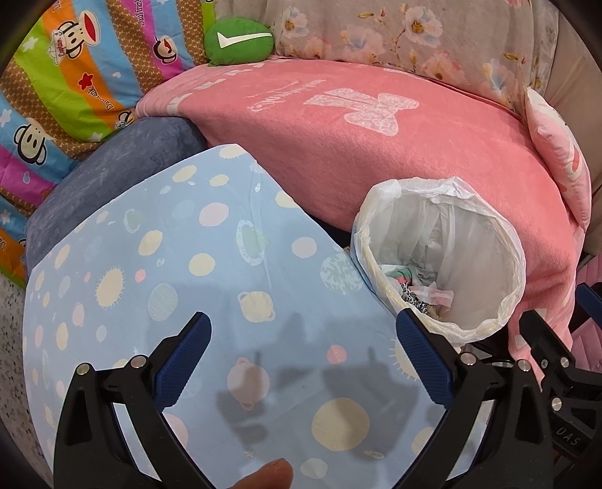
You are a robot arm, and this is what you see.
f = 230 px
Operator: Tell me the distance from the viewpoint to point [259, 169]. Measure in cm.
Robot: 37.3 cm.
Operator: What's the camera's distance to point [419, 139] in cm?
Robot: 35.1 cm.
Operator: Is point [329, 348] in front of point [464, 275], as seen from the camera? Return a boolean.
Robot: True
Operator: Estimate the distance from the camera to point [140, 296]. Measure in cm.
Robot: 23.4 cm.
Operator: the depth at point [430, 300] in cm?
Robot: 35.9 cm.
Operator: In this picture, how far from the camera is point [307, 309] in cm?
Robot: 22.7 cm.
